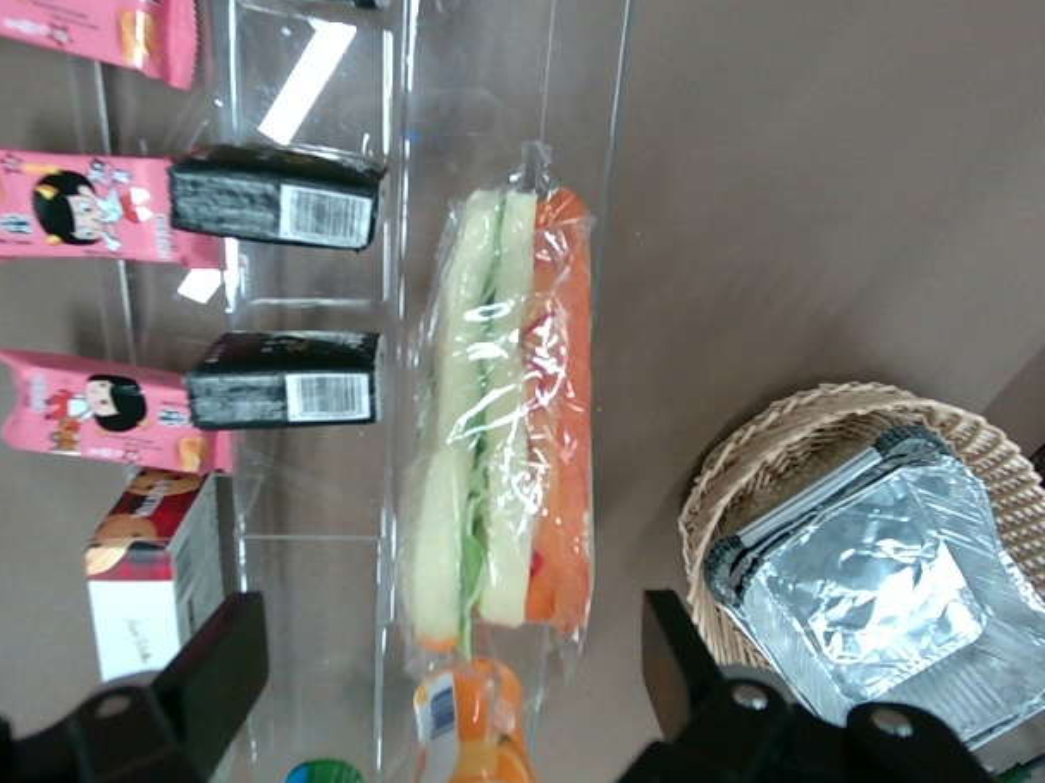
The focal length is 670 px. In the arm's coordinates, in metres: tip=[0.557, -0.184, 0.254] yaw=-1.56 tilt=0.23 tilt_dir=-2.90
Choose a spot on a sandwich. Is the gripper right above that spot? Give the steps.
Sandwich: at (503, 424)
Going straight down, the gripper lands at: (460, 542)
Offset right in the picture ≈ 0.014 m
Offset up in the picture ≈ 0.022 m
Picture right, in the arm's axes = (cos(yaw), sin(yaw)) = (cos(-1.56), sin(-1.56)) = (0.011, -1.000)
Picture up, in the arm's axes = (-sin(yaw), cos(yaw)) = (1.000, 0.011)
Move = offset right × picture right + offset up × picture up = 0.014 × (0.011, -1.000) + 0.022 × (1.000, 0.011) = (0.022, -0.014) m
Goal = tip + move = (0.557, -0.184) + (0.022, -0.014) = (0.579, -0.198) m
Distance to move = √(0.022² + (-0.014)²) = 0.026 m
Lined up (within 0.02 m)? 0.026 ≥ 0.02, so no
